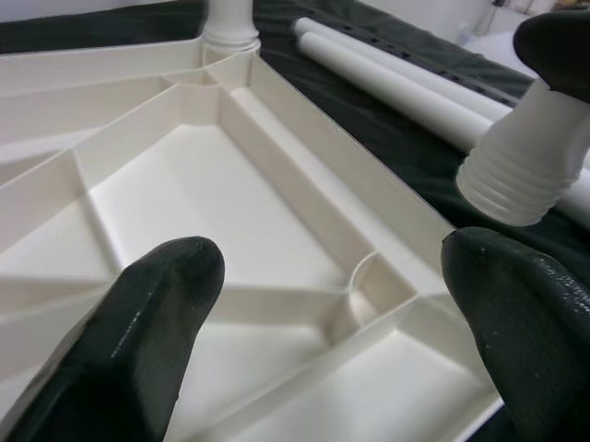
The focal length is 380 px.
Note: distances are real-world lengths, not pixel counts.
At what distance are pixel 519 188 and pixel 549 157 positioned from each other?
0.065ft

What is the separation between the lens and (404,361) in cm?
16.0

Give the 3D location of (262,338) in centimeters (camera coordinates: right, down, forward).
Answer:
(-1.5, 5.0, 15.9)

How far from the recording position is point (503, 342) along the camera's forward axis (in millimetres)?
76

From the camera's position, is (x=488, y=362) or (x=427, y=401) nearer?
(x=488, y=362)

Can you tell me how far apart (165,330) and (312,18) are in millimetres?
523

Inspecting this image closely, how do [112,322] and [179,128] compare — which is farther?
[179,128]

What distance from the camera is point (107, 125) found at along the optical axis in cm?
21.3

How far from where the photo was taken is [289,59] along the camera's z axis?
407 millimetres

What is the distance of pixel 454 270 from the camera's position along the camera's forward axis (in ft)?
0.31

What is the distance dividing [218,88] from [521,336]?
25.6 cm

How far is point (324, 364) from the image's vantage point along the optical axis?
0.14 metres

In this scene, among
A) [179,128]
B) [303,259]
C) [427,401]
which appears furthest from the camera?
[179,128]

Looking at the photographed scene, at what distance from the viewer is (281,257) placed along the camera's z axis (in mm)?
194

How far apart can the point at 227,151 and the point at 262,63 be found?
0.10 m

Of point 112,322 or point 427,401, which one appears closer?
point 112,322

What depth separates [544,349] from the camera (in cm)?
6.5

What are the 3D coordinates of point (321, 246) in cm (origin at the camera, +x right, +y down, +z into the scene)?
(1.2, 1.4, 20.4)

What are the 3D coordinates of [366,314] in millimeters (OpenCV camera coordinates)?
(33, 46, 181)

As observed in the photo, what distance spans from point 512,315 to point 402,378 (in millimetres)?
95

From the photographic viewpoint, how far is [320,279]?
18.7 centimetres

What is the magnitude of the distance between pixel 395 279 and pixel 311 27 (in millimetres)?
349

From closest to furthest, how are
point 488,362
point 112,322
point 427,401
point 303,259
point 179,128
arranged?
point 112,322
point 488,362
point 427,401
point 303,259
point 179,128
